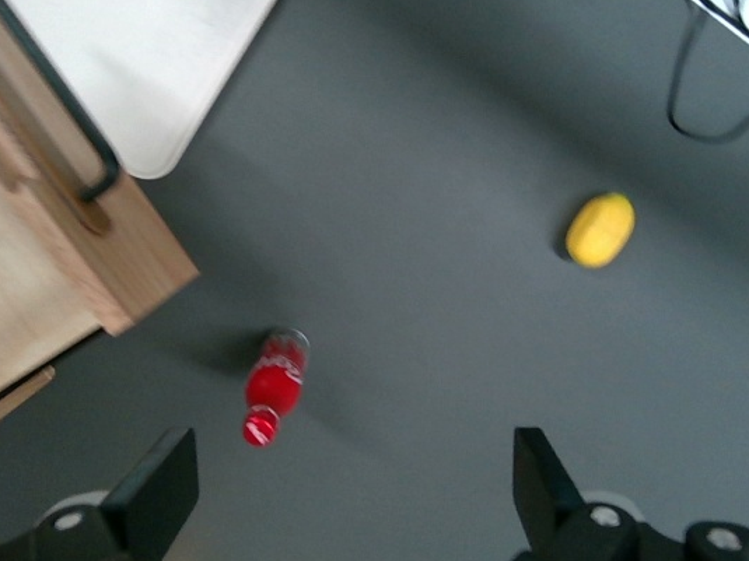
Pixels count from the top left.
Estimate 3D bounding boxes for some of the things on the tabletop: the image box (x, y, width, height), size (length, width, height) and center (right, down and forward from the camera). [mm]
1. red soda bottle: [244, 329, 65, 117], [50, 38, 187], [-95, 94, 546] mm
2. yellow lemon: [566, 193, 70, 76], [85, 53, 49], [246, -59, 593] mm

